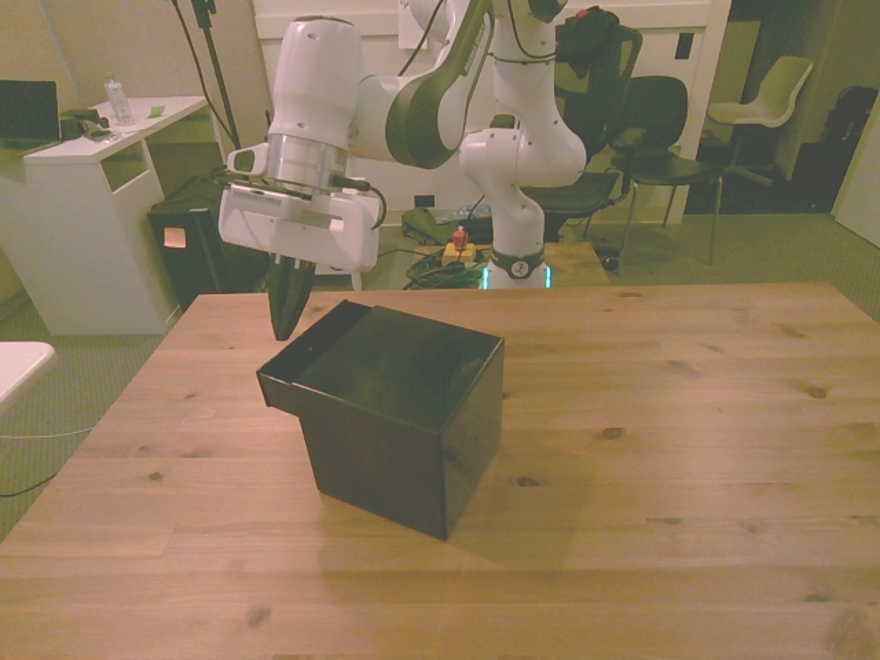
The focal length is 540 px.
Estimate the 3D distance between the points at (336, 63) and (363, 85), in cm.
6.7
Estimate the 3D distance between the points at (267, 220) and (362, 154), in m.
0.141
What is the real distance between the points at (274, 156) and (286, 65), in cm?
9.0
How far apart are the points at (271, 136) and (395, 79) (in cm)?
15.3
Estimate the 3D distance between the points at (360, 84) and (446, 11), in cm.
15.1
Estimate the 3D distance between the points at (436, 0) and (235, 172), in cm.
33.0
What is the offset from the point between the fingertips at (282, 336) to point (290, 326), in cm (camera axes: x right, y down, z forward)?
1.2, -1.1, -0.7
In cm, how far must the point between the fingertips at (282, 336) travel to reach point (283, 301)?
4.4
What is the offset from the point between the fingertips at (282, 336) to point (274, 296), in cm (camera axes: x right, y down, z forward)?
-0.5, -4.6, -1.4
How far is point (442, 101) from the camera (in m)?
0.571
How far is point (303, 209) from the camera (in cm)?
58.4
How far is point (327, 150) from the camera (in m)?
0.561
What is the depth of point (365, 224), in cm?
55.5
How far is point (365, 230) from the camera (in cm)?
55.6
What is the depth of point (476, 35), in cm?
63.1
